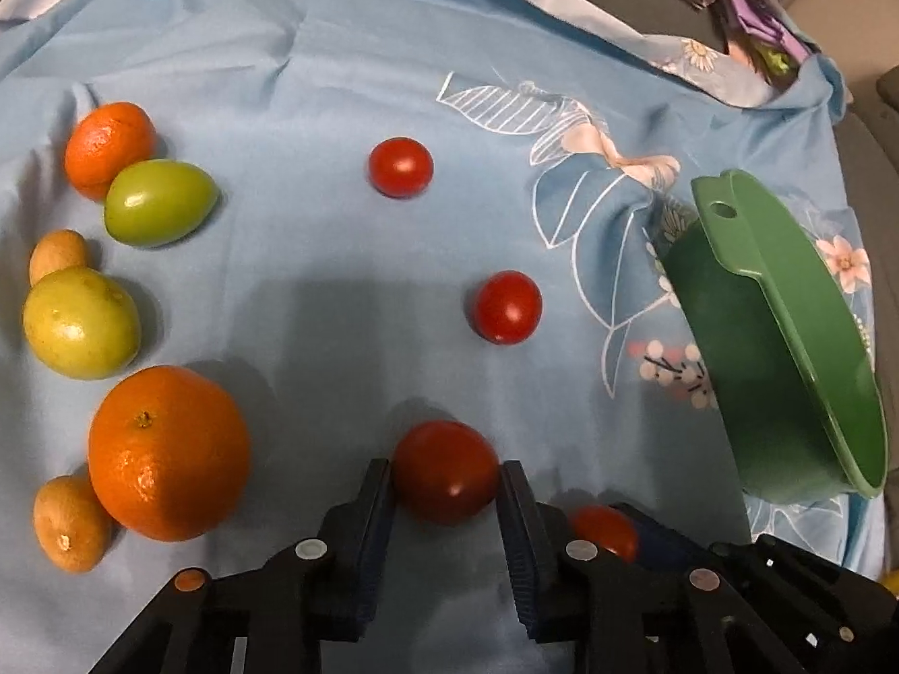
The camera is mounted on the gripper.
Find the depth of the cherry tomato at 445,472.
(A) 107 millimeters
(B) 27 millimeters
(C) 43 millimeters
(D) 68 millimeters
A

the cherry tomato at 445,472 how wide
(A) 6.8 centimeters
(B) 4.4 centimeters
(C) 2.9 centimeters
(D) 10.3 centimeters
C

